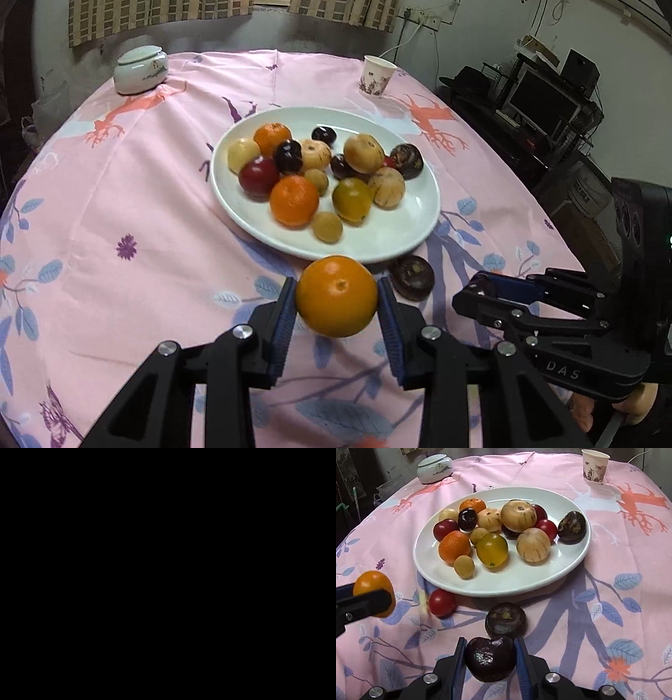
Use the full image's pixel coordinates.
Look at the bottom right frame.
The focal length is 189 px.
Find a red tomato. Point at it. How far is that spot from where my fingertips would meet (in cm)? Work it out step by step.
Where the fingertips would meet: pixel (493, 647), depth: about 12.9 cm
Red tomato: pixel (442, 603), depth: about 20.1 cm
Ahead = object depth - fingertip depth = 20.1 - 12.9 = 7.2 cm
Right of the fingertips: about -5.6 cm
Down from the fingertips: about -2.8 cm
Total distance = sqrt(ahead^2 + right^2 + down^2) = sqrt(7.2^2 + (-5.6)^2 + (-2.8)^2) = 9.5 cm
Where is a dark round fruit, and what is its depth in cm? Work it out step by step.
Position in the image: (506, 620)
Edges: (485, 620), (526, 621)
Span in the image = sqrt((526 - 485)^2 + (621 - 620)^2) = 41 px
True span: about 4.0 cm
Depth = focal length * true span / span in the image = 189 * 4.0 / 41 = 18.4 cm
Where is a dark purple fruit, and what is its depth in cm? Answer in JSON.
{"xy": [490, 658], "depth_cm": 10.8}
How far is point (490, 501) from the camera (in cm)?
32.6
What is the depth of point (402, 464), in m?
1.162
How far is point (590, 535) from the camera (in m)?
0.203
